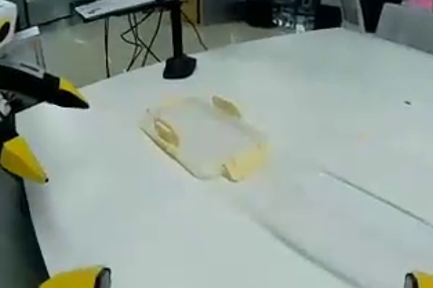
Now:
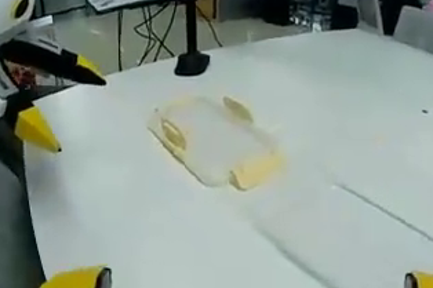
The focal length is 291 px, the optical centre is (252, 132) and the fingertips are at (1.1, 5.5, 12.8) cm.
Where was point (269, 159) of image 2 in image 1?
[257, 152]
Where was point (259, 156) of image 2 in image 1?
[248, 149]
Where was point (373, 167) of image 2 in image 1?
[360, 157]
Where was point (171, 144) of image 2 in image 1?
[164, 141]
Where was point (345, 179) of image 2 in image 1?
[334, 169]
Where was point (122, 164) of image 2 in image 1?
[115, 164]
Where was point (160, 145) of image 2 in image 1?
[152, 143]
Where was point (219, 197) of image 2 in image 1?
[212, 189]
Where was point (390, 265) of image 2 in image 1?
[386, 247]
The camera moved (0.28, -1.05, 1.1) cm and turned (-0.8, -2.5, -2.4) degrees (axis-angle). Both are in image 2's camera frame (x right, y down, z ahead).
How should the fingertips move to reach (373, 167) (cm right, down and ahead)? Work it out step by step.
Same point in image 1: (360, 157)
Lens distortion: small
Without the rotation = (360, 157) rotated by (0.8, 2.5, 2.4) degrees = (373, 158)
Parallax in y = 158 - 167 = -9 px, too small to triangulate
Depth by eye ≈ 32.7 cm
Right of the camera ≈ 14.5 cm
Down from the camera ≈ 4.2 cm
From the fingertips = (right, down, depth) - fingertips = (14.5, 4.2, 32.7) - (1.1, 5.5, 12.8) = (13.4, -1.3, 19.9) cm
Between the fingers? no
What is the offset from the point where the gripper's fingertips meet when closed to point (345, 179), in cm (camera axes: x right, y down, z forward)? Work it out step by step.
Same point in image 1: (334, 169)
Lens distortion: too large to triangulate
Depth by eye ≈ 30.8 cm
Right of the camera ≈ 10.3 cm
Down from the camera ≈ 5.2 cm
From the fingertips = (right, down, depth) - fingertips = (10.3, 5.2, 30.8) - (1.1, 5.5, 12.8) = (9.2, -0.3, 18.0) cm
Between the fingers? no
